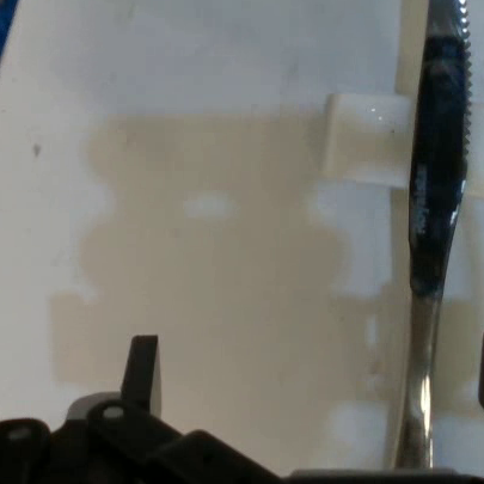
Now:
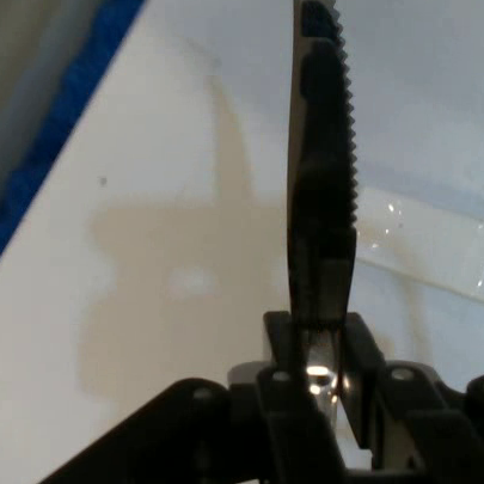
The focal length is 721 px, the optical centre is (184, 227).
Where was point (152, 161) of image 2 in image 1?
[96, 112]
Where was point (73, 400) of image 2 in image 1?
[70, 393]
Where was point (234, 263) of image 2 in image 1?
[214, 210]
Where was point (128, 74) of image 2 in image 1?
[46, 15]
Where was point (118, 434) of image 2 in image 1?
on the gripper
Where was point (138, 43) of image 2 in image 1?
out of view
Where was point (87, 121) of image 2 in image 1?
[13, 80]
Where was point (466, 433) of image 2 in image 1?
on the gripper
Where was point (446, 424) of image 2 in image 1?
on the gripper
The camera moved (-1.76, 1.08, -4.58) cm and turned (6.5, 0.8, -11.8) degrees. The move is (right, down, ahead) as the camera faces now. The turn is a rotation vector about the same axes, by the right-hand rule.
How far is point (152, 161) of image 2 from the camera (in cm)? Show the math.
Match in image 1: (96, 112)
Lens distortion: small
With the camera's turn undone = (96, 112) rotated by (-6.5, -0.8, 11.8) degrees = (104, 178)
Parallax in x = 104 - 152 = -48 px
Pixels from centre = 104 - 184 = -80 px
Depth = (focal length · move right - pixels from centre · move ahead) / parallax = (721 · (-1.76) - (-80) · (-4.58)) / (-48) = (-1268.96 - 366.4) / (-48) = -1635.36 / (-48) = 34.1 cm
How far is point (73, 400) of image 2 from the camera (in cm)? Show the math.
Match in image 1: (70, 393)
Lens distortion: small
With the camera's turn undone = (70, 393) rotated by (-6.5, -0.8, 11.8) degrees = (15, 453)
Parallax in x = 15 - 73 = -58 px
Pixels from centre = 15 - 184 = -169 px
Depth = (focal length · move right - pixels from centre · move ahead) / parallax = (721 · (-1.76) - (-169) · (-4.58)) / (-58) = (-1268.96 - 774.02) / (-58) = -2042.98 / (-58) = 35.2 cm
